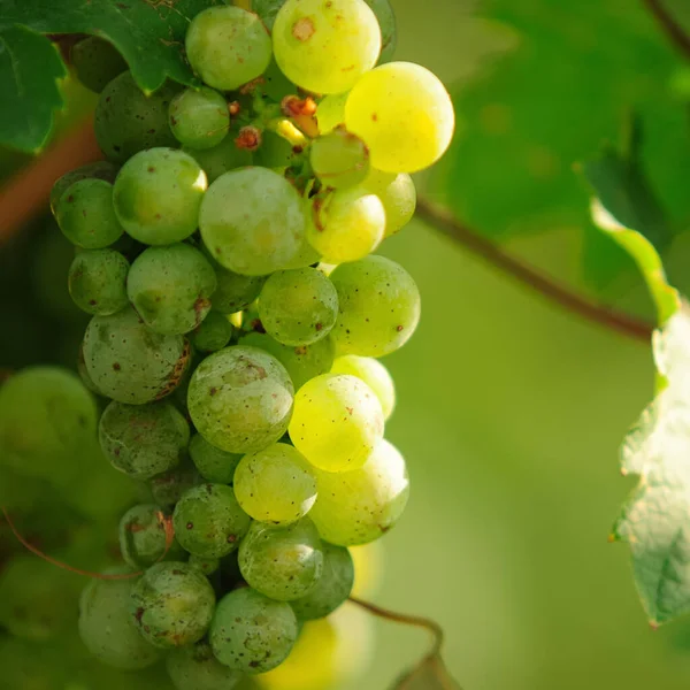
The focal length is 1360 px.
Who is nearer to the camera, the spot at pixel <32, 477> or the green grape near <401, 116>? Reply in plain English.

Of the spot at pixel <32, 477> and the green grape near <401, 116>, nearest the camera position is the green grape near <401, 116>.

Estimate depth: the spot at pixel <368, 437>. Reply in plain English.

The spot at pixel <368, 437> appears at a camera distance of 161 mm.

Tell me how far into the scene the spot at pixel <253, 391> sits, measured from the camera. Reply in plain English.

In camera coordinates, the spot at pixel <253, 391> has a depth of 155 mm.

